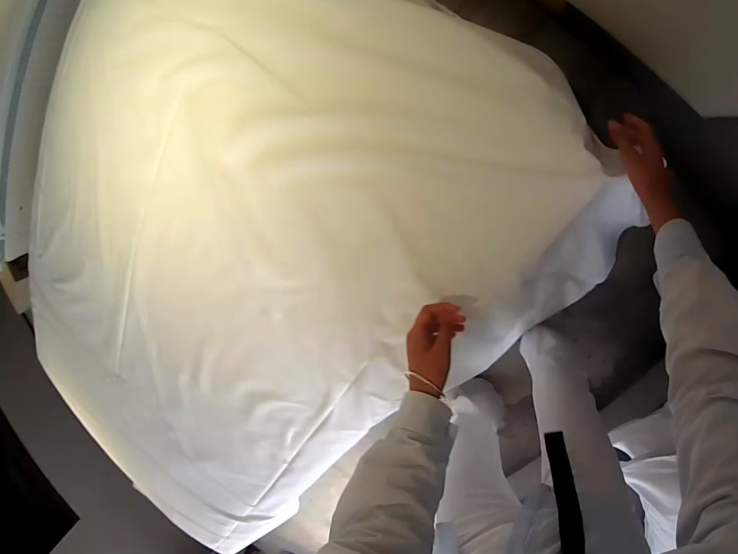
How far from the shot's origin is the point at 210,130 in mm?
619

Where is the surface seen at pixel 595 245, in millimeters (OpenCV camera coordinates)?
(453, -67, 704)

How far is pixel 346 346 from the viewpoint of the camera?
645 mm

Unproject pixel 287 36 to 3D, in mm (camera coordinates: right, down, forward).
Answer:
(-138, -358, 513)

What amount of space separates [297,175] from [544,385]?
0.583m

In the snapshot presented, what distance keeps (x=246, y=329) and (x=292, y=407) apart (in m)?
0.179

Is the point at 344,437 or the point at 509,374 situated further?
the point at 509,374

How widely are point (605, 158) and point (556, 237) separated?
0.433 ft

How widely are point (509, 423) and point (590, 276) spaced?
777 millimetres

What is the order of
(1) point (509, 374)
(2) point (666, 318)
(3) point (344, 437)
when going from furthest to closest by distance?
(1) point (509, 374)
(3) point (344, 437)
(2) point (666, 318)

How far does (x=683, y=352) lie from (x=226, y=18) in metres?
0.793

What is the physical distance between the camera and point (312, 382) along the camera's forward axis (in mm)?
706

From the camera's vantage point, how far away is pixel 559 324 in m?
0.891

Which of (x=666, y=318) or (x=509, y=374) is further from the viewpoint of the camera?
(x=509, y=374)

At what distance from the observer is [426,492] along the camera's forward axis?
0.392 m

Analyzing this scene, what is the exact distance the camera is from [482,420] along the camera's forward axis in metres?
0.847

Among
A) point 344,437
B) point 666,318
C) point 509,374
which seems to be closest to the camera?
point 666,318

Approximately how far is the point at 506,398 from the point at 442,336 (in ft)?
3.072

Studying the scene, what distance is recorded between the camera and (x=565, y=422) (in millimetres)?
573

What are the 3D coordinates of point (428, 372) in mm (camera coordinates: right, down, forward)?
(71, 117, 474)

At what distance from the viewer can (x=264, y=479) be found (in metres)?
0.889

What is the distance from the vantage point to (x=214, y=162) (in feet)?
2.069
